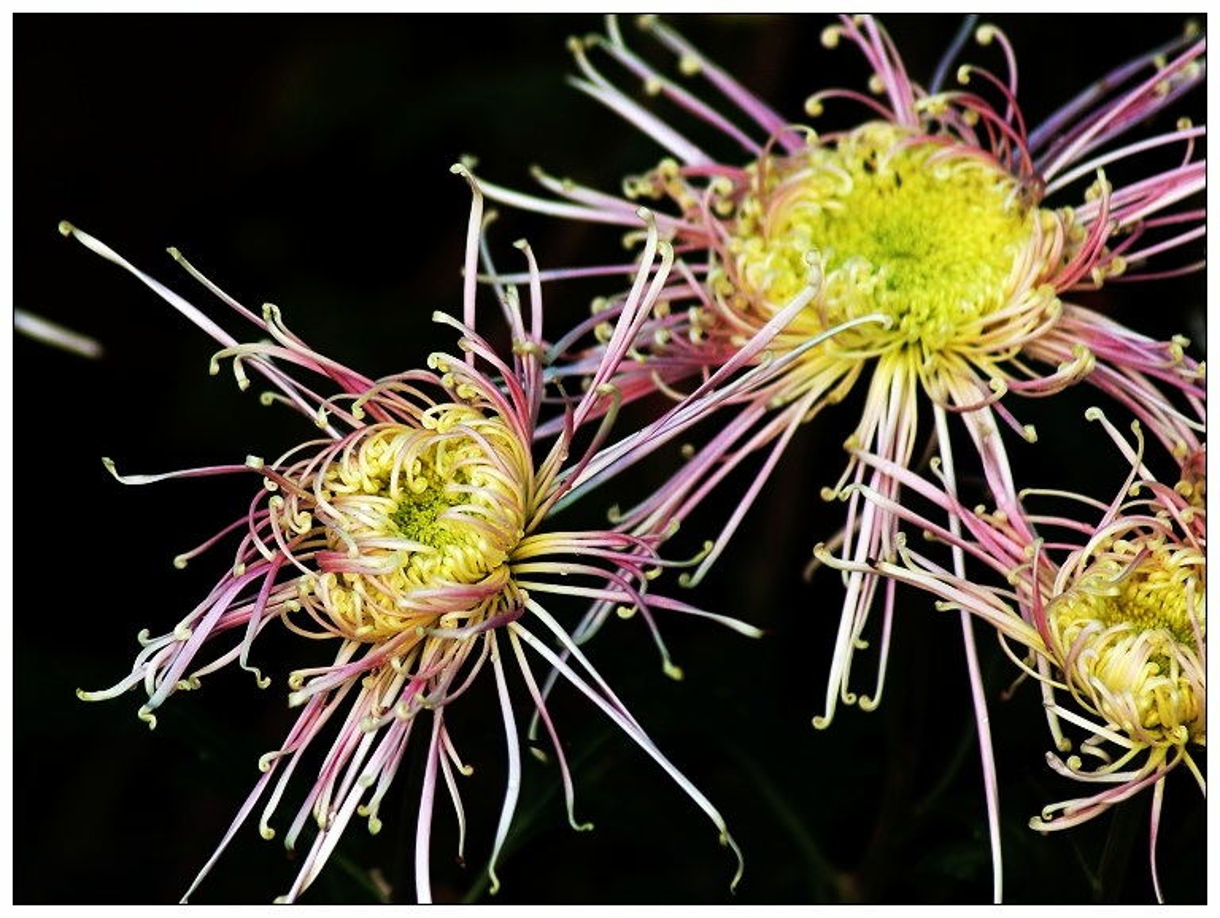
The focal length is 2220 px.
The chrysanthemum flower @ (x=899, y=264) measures 0.129 metres across.
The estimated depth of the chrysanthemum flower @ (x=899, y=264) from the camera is 0.344 metres.
